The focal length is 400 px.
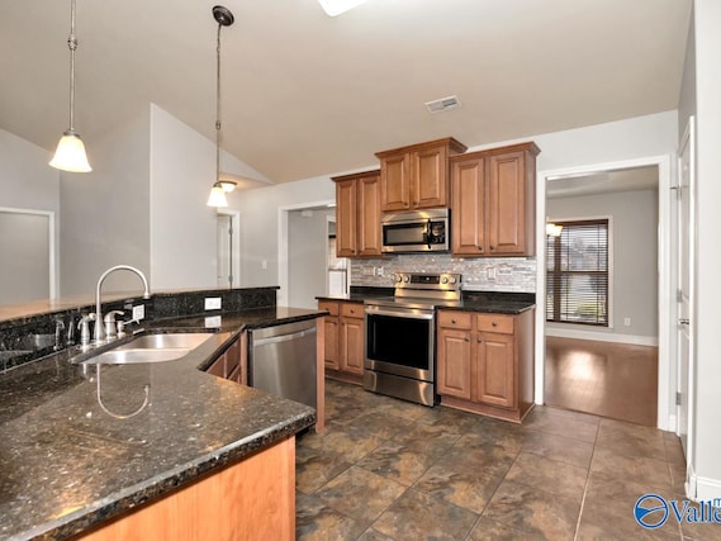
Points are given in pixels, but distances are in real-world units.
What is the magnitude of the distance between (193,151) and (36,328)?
3341 mm

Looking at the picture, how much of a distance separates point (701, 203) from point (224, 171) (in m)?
4.46

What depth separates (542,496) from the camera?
6.95 ft

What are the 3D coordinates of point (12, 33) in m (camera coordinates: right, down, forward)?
(-2.90, -1.97, 3.29)

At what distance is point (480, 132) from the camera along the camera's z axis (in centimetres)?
358

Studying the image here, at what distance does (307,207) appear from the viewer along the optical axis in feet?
17.0

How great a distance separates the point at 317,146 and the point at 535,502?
368cm

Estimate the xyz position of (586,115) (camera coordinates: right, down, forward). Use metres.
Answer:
(1.80, -1.23, 3.16)

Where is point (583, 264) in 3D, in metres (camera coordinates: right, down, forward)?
(3.68, -0.11, 6.54)

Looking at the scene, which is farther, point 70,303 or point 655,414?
point 655,414

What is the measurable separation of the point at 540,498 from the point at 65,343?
95.9 inches

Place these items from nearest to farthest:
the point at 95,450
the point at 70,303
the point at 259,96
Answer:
the point at 95,450
the point at 70,303
the point at 259,96

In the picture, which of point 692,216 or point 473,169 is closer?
point 692,216

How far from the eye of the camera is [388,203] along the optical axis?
3940 mm

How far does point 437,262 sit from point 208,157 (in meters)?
2.89

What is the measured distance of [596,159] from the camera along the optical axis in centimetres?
327

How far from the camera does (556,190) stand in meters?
5.88

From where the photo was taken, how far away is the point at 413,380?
3.51m

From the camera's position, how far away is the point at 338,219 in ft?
14.7

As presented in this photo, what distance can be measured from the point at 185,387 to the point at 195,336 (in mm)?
1051

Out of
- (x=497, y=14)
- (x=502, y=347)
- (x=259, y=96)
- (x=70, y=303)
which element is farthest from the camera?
(x=259, y=96)

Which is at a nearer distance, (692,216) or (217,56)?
(692,216)

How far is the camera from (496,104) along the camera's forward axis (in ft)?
10.5
